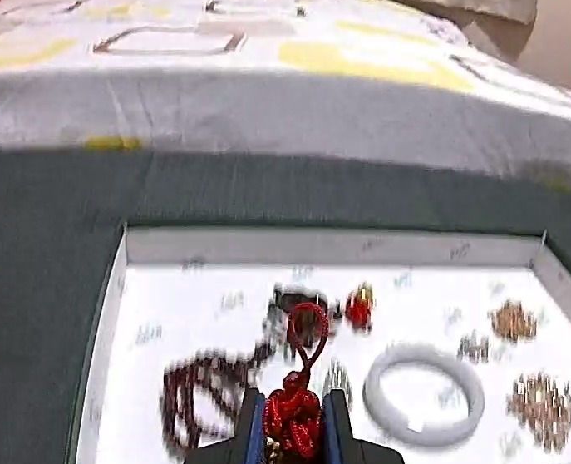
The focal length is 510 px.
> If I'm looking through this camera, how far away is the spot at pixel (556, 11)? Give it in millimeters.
It's roughly 1829 mm from the lens.
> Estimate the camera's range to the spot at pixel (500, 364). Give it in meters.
Somewhere near 0.296 m.
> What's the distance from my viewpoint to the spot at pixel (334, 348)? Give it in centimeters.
Looks like 29.5 cm.
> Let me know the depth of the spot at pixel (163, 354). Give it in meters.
Around 0.279 m.
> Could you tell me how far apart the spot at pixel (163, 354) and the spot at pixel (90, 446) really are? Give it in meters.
About 0.078 m.
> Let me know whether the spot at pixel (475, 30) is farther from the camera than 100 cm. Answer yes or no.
yes
